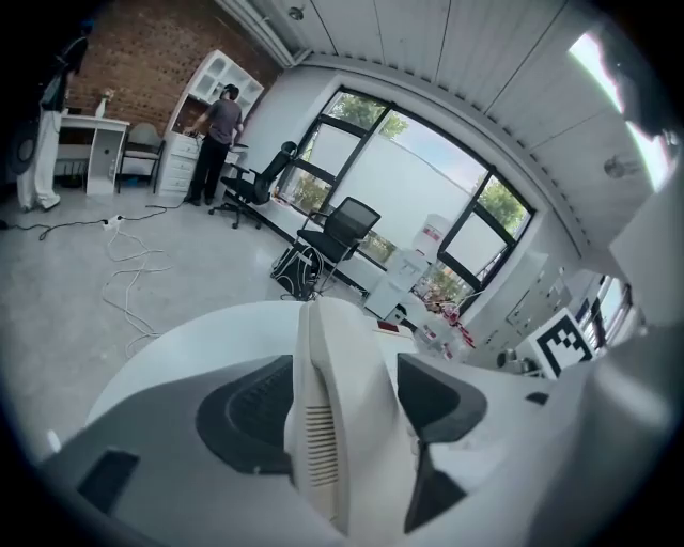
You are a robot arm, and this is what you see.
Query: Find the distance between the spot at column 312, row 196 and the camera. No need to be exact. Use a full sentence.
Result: The z-distance from the camera to the spot at column 312, row 196 is 2.4 metres.
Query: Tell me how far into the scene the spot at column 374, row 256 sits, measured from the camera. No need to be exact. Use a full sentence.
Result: The spot at column 374, row 256 appears at a camera distance of 2.3 metres.
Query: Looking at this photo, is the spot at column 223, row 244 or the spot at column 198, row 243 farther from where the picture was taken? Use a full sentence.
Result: Checking the spot at column 223, row 244 against the spot at column 198, row 243, the farther from the camera turns out to be the spot at column 223, row 244.
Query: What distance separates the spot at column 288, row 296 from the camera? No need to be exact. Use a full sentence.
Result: The distance between the lens and the spot at column 288, row 296 is 1.3 metres.
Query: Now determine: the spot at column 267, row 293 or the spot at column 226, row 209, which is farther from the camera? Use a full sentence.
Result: Of the spot at column 267, row 293 and the spot at column 226, row 209, the one with the larger depth is the spot at column 226, row 209.
